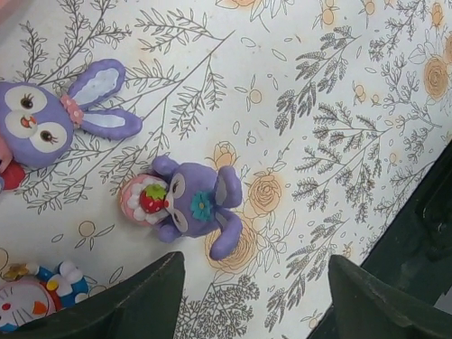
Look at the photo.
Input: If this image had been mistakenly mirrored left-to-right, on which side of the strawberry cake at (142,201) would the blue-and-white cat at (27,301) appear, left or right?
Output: Right
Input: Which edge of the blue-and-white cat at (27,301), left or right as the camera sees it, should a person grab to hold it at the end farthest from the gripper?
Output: Left
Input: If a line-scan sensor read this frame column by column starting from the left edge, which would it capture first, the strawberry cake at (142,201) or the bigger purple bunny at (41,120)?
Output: The bigger purple bunny
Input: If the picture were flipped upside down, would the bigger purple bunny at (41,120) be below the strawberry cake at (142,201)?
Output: Yes
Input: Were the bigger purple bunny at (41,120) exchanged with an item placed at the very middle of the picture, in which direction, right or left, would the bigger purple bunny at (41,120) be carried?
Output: Right
